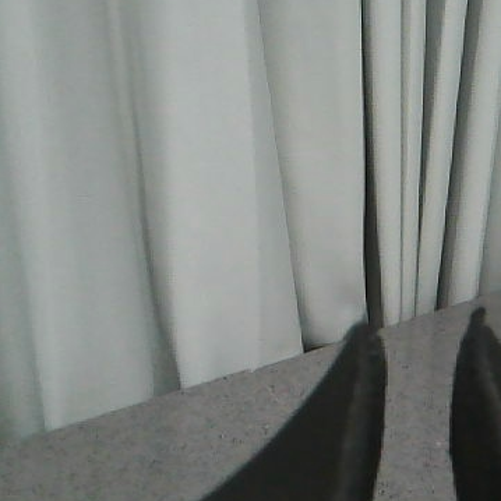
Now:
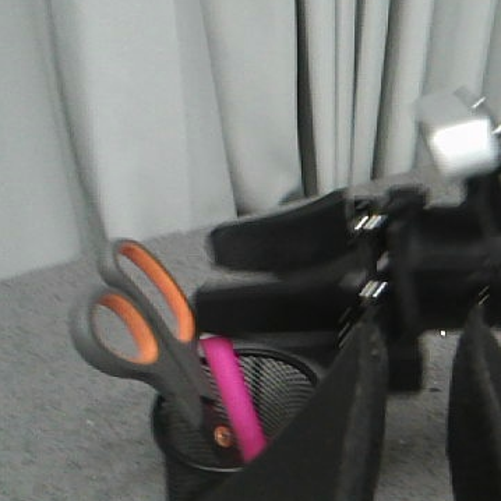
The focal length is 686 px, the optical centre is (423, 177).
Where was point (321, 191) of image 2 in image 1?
[387, 324]
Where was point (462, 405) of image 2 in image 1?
on the gripper
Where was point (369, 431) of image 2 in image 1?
on the gripper
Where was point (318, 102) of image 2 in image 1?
[384, 236]
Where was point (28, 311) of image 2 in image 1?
[102, 458]
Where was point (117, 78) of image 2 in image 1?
[197, 225]
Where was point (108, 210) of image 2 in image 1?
[181, 349]
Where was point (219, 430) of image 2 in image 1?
out of view
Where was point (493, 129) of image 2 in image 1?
moved
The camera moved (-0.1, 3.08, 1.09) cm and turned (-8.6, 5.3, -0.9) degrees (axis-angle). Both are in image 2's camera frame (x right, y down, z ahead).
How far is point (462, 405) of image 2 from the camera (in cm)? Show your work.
Match in image 1: it moves with the camera, so can't triangulate
Estimated depth ≈ 9.8 cm
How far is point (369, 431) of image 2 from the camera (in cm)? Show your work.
Match in image 1: it moves with the camera, so can't triangulate
Estimated depth ≈ 8.1 cm
